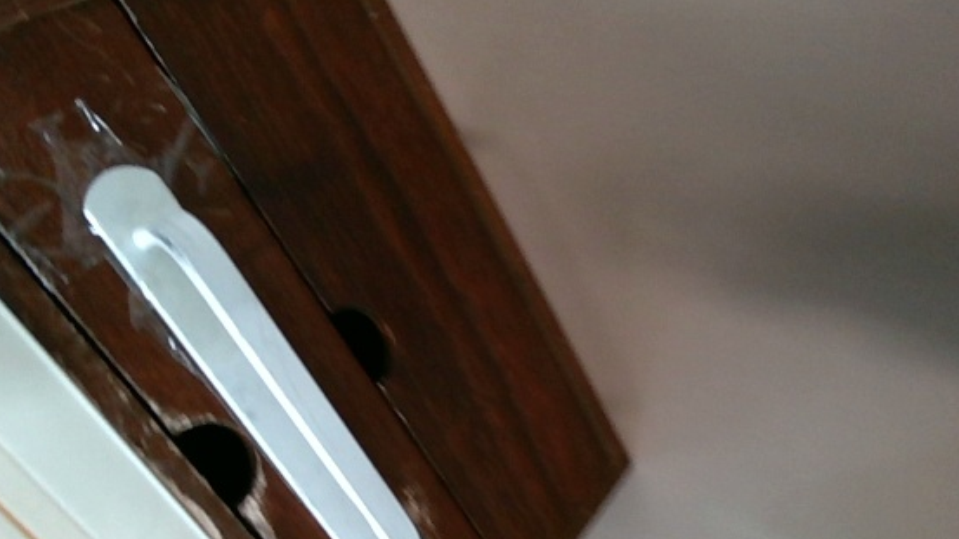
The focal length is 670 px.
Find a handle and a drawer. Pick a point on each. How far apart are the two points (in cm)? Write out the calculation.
Handle: at (163, 248), depth: about 24.4 cm
Drawer: at (248, 71), depth: about 28.0 cm
Offset in the image plane: about 8.3 cm
Depth offset = 28.0 - 24.4 = 3.6 cm
Straight-line distance = sqrt(offset in the image plane^2 + depth offset^2) = sqrt(8.3^2 + 3.6^2) = 9.0 cm
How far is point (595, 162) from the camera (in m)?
0.311
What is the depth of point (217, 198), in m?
0.267
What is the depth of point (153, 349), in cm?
24.9
